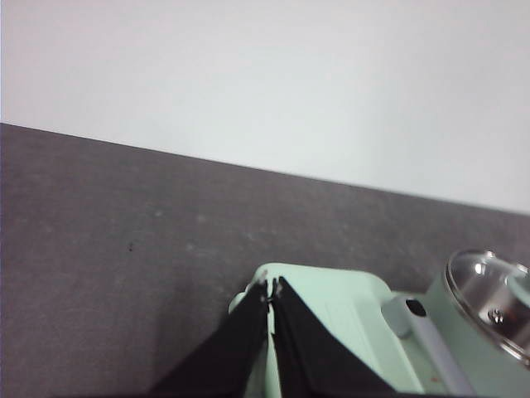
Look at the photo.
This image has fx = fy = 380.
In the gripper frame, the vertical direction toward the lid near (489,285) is down.
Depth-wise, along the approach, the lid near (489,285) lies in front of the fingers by 10.1 inches.
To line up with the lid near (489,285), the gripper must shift right.
